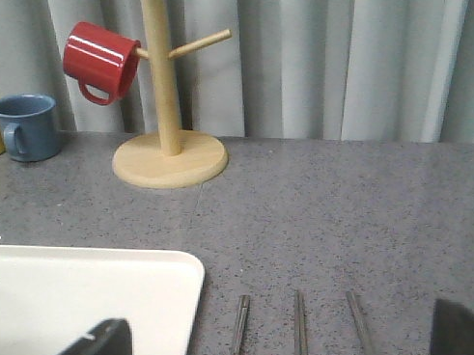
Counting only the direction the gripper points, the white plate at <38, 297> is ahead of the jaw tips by 27.0 centimetres.
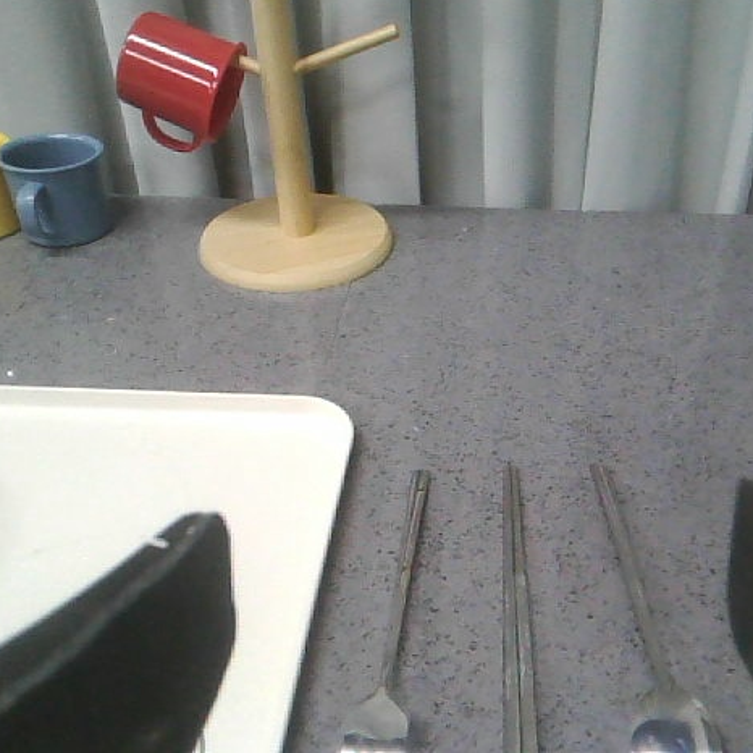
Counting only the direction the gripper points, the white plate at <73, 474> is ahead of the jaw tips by 27.1 centimetres.
